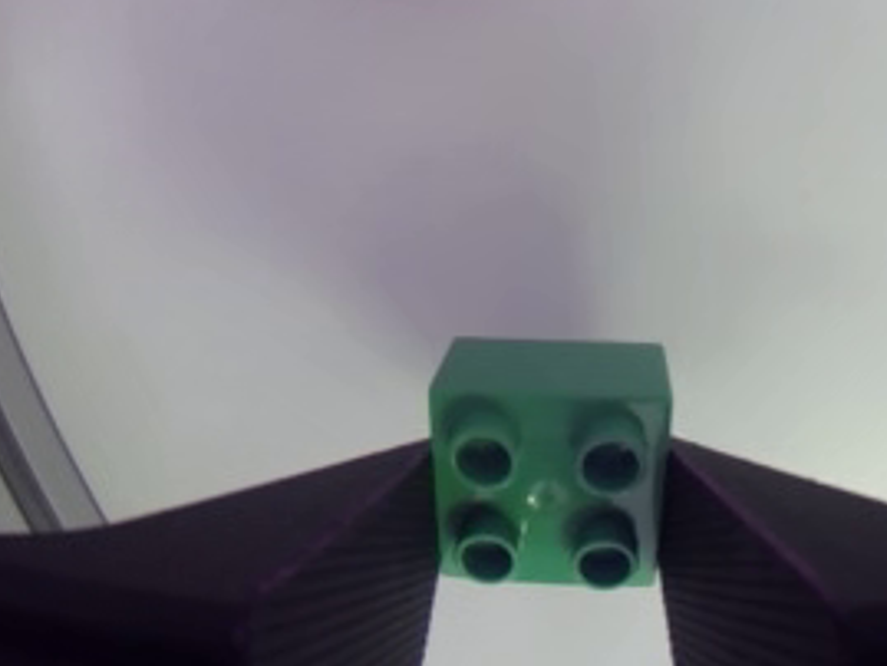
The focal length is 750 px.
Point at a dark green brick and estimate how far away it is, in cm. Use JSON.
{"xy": [552, 459], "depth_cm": 9.6}
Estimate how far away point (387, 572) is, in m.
0.07
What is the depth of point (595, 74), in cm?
12.7
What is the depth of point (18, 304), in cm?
14.7
